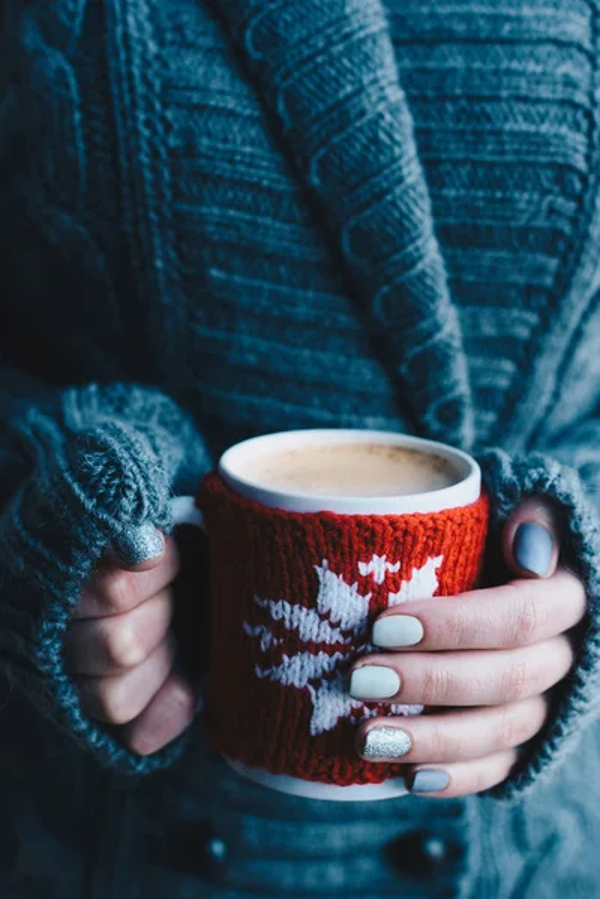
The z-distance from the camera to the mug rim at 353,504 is 386 mm.
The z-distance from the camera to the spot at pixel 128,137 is 464 mm.
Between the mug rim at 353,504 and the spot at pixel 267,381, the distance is 122 mm.
